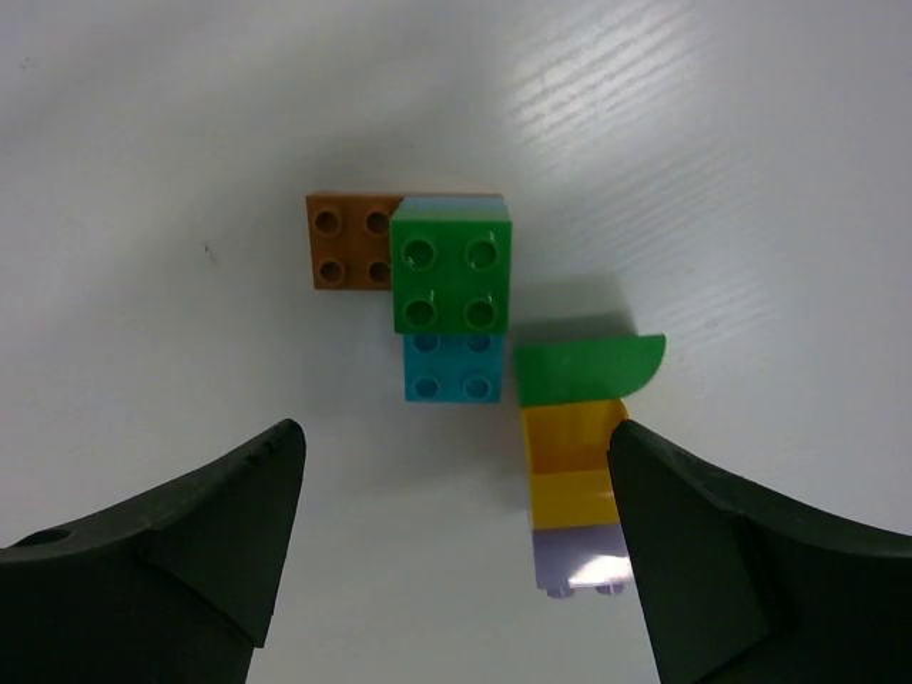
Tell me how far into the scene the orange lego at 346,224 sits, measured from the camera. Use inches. 7.1
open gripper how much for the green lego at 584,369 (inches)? 0.8
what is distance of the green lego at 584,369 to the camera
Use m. 0.187
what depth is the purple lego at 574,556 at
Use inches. 6.9
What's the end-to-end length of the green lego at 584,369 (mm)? 47
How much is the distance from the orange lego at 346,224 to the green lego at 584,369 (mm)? 92
